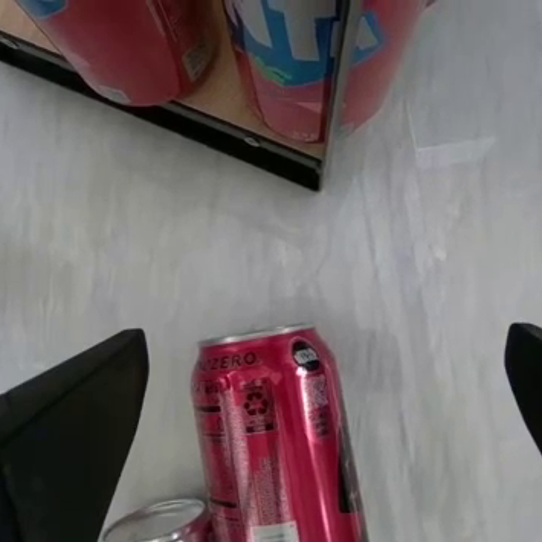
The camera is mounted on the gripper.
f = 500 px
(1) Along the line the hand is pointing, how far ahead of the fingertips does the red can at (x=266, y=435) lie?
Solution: Approximately 0.056 m.
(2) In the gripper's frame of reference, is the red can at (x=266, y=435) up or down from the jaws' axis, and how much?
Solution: Down 0.065 m.
